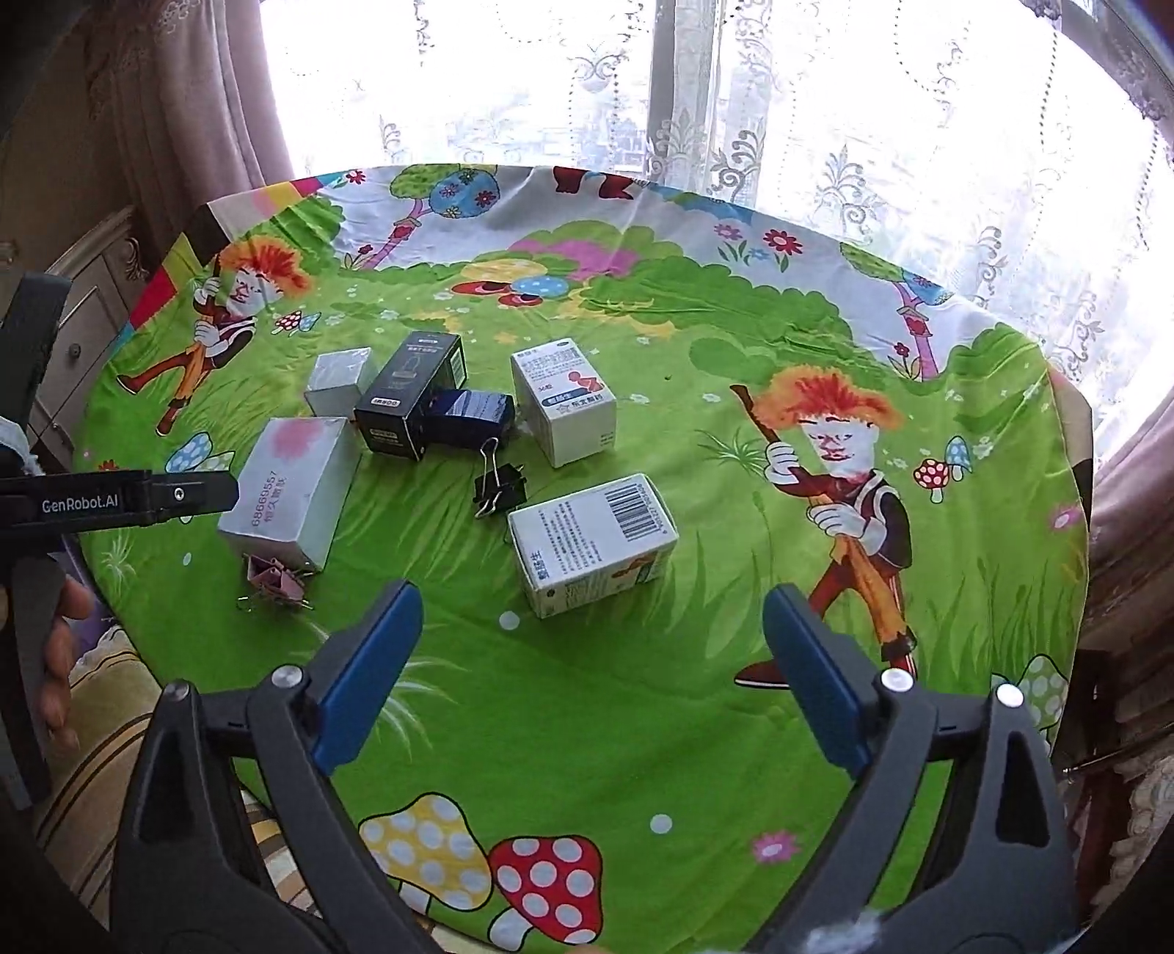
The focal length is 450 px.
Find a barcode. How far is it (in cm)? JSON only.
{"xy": [629, 508], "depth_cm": 20.2}
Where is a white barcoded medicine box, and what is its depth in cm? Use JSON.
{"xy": [588, 544], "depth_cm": 19.0}
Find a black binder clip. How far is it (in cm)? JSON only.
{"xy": [499, 488], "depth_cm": 23.0}
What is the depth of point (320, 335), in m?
0.35
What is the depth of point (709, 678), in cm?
18.8
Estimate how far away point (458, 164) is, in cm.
49.8
